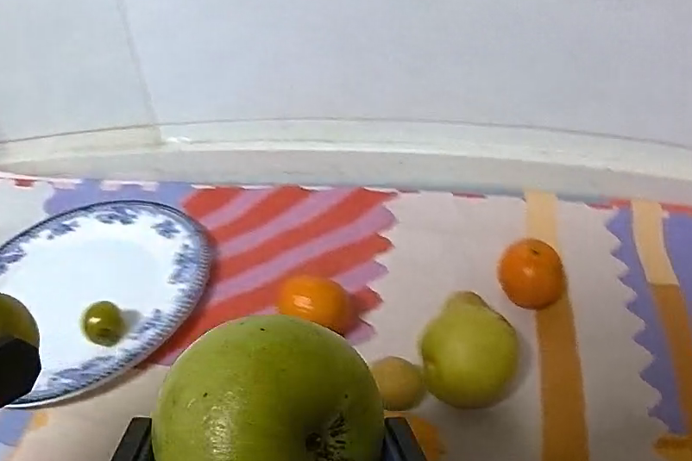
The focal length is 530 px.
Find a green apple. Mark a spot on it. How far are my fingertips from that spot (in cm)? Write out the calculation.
Where the fingertips would meet: at (272, 433), depth ~ 12.9 cm
Green apple: at (267, 415), depth ~ 9.1 cm
Ahead = object depth - fingertip depth = 9.1 - 12.9 = -3.8 cm
Right of the fingertips ~ -0.1 cm
Down from the fingertips ~ -1.4 cm
Straight-line distance = sqrt(ahead**2 + right**2 + down**2) = sqrt((-3.8)**2 + (-0.1)**2 + (-1.4)**2) = 4.1 cm
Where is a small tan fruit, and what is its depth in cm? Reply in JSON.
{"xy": [396, 376], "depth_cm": 25.0}
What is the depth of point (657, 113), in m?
0.29
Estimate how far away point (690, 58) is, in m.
0.25
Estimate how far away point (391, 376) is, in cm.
25.0
